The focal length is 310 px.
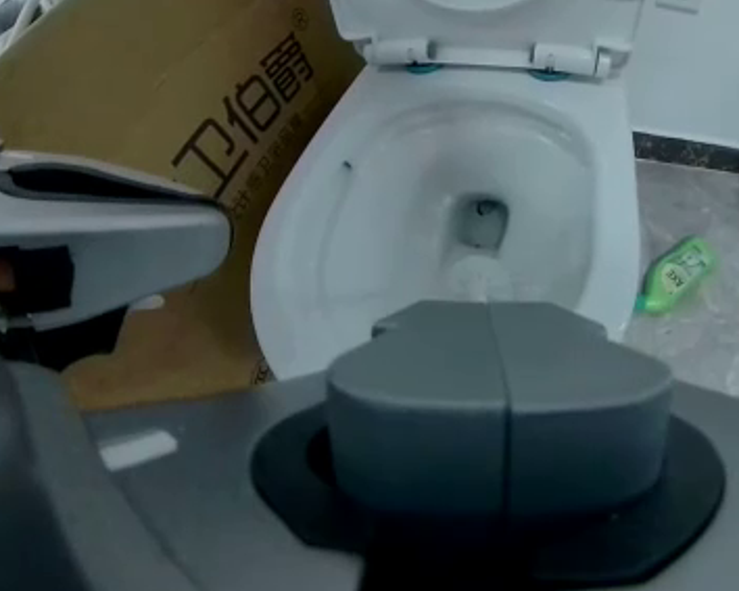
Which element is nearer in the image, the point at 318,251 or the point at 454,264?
the point at 318,251

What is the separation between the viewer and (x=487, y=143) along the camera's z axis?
365mm

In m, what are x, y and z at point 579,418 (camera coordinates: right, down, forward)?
(0.038, 0.027, 0.053)

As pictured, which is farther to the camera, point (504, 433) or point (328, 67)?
point (328, 67)

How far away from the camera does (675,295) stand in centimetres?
41.0

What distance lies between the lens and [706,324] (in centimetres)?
39.5

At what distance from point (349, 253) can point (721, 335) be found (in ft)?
2.281

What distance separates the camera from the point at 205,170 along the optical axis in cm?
36.3

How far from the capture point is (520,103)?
0.926 feet

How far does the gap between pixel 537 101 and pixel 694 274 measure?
19.42 inches

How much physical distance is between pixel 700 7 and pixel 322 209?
0.680 metres

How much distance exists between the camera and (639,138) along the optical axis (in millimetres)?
476

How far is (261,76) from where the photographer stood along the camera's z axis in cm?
36.7

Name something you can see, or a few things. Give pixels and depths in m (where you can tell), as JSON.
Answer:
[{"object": "toilet bowl", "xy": [297, 268], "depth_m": 0.325}, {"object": "green bottle", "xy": [675, 278], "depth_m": 0.412}, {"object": "tall cardboard box", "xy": [163, 126]}]

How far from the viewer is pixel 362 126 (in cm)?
35.2

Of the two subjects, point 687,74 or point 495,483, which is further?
point 687,74

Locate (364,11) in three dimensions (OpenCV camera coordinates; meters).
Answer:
(-0.034, -0.319, 0.283)

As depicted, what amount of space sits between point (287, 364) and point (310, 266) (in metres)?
0.107
